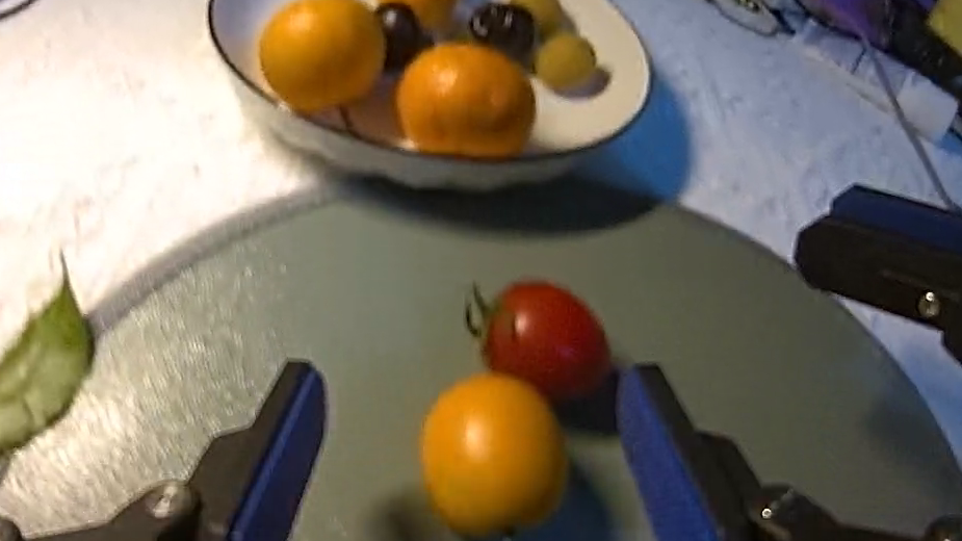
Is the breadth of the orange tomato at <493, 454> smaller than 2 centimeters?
Nope

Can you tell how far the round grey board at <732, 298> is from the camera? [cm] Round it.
Roughly 21 centimeters.

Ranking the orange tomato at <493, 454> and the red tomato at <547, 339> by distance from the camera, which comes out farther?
It would be the red tomato.

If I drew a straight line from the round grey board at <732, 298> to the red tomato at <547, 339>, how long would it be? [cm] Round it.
My estimate is 9 centimeters.

